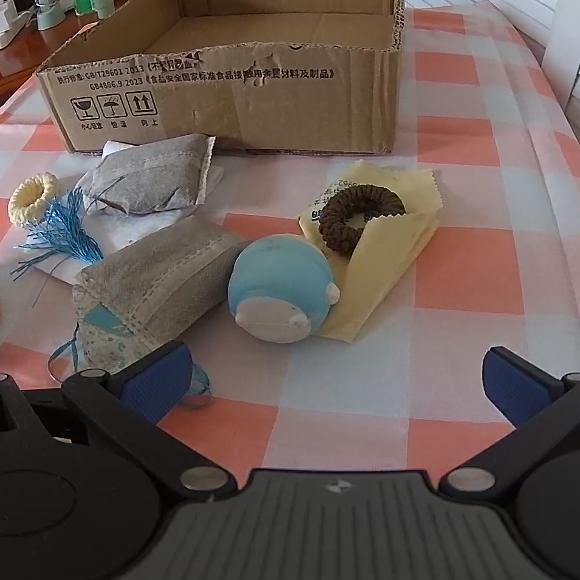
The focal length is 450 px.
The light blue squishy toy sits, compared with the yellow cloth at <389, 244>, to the left in the photo.
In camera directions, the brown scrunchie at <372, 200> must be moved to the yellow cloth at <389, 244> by 0.005 m to the right, 0.024 m down and 0.036 m back.
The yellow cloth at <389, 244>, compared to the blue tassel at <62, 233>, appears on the right side in the image.
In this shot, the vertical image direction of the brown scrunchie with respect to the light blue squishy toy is up.
